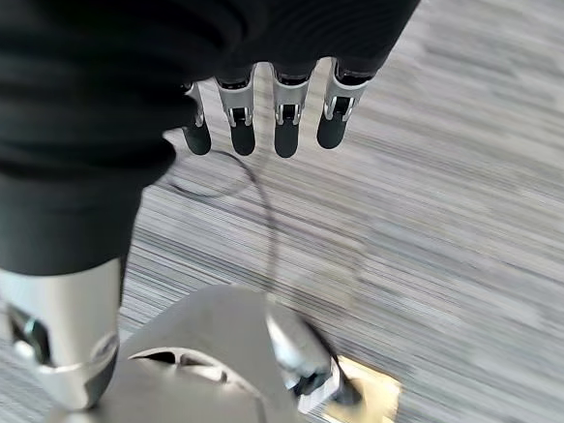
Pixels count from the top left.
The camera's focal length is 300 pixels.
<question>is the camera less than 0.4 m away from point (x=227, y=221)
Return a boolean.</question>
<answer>false</answer>
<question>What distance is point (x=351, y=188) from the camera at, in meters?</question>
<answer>about 0.648 m</answer>
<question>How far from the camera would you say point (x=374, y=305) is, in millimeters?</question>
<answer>about 602 mm</answer>
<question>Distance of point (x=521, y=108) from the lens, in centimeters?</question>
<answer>about 66.2 cm</answer>
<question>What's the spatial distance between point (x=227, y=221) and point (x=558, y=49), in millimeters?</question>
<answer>about 774 mm</answer>
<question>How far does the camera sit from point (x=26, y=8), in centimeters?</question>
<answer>about 3.5 cm</answer>
